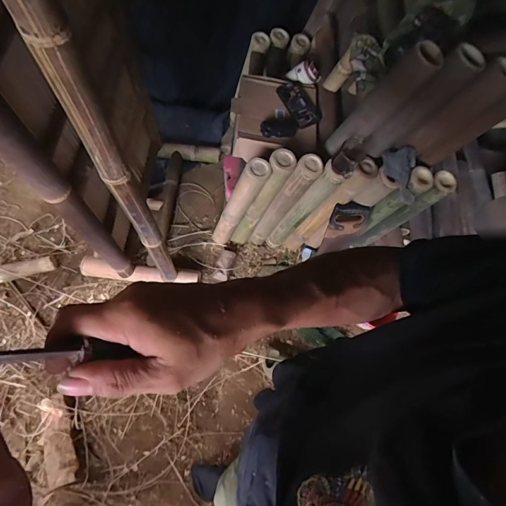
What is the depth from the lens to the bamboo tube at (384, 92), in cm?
92.0
